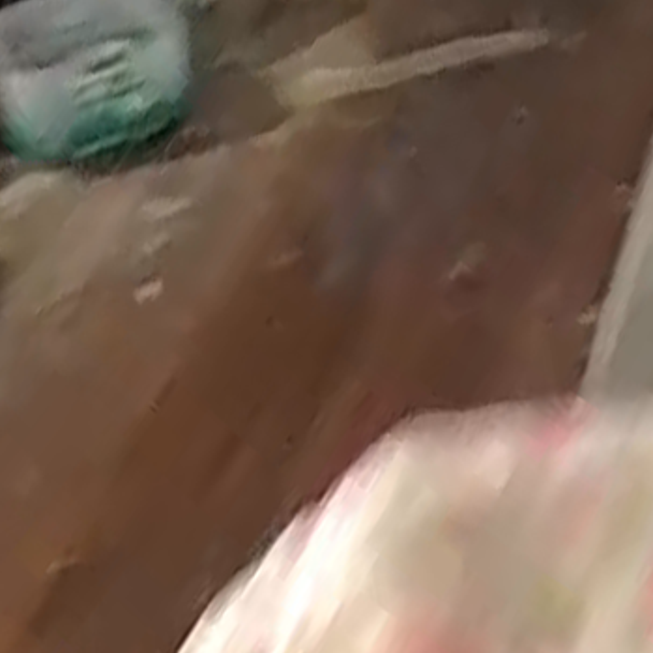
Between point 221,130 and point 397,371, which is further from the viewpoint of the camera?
point 221,130

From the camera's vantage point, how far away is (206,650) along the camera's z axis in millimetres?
276

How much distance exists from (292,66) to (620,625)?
64.8 centimetres

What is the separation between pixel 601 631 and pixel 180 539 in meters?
0.385

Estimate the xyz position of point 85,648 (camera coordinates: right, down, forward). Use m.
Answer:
(-0.093, 0.123, 0.583)

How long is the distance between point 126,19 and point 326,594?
25.05 inches

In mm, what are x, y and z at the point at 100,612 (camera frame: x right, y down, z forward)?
(-89, 112, 595)

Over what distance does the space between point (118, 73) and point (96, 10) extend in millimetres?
84

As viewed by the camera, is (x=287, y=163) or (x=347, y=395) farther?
(x=287, y=163)

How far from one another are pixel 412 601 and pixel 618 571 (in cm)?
3.4

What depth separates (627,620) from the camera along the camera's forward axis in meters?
0.246

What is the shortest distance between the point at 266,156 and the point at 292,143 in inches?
0.76

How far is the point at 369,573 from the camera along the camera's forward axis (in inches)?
9.79

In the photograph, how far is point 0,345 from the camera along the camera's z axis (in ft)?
2.306

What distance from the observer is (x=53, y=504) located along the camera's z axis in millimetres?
635

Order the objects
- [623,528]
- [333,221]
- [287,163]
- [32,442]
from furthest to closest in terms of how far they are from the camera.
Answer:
[287,163] > [333,221] > [32,442] > [623,528]

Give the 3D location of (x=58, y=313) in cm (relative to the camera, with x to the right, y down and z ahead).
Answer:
(-12.7, -0.6, 71.2)

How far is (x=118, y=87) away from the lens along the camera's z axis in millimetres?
782

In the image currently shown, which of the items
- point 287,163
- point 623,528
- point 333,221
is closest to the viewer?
point 623,528

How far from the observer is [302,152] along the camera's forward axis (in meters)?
0.826

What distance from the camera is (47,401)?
66.8 cm

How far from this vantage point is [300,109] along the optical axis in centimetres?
85.2
